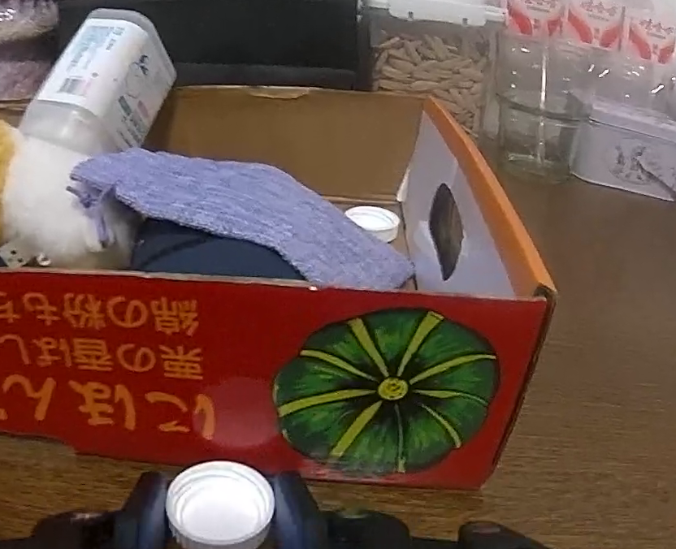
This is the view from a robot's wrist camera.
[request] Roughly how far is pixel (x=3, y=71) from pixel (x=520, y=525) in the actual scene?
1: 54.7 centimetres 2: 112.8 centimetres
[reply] 1
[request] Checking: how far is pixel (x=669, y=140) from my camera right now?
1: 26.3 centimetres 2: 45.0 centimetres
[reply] 2
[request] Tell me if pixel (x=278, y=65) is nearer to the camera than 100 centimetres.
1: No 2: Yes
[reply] 2
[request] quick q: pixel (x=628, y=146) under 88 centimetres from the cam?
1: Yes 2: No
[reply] 1
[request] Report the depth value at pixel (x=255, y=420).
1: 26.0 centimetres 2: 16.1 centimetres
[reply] 2
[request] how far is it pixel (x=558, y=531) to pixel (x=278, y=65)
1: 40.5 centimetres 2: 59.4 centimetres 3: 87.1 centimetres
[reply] 1
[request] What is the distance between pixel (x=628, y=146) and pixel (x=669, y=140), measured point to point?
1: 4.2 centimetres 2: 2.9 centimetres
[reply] 1
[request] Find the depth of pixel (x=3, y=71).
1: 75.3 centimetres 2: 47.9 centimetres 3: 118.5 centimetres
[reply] 2
